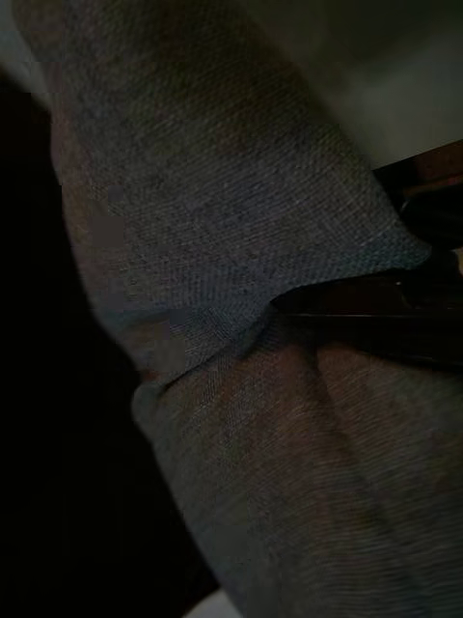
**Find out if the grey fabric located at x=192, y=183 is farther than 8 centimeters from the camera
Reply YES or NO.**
NO.

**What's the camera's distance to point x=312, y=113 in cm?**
~6.1 centimeters.

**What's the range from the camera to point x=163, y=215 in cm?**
~7.1 centimeters.

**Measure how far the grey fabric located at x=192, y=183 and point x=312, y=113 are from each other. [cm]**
~2.2 centimeters.

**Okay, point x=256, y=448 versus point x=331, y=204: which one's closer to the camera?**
Point x=331, y=204.

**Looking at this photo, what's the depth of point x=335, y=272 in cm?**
~7.1 centimeters.

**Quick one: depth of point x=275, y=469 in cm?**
~8.3 centimeters.

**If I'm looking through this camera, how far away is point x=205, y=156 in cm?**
~6.1 centimeters.

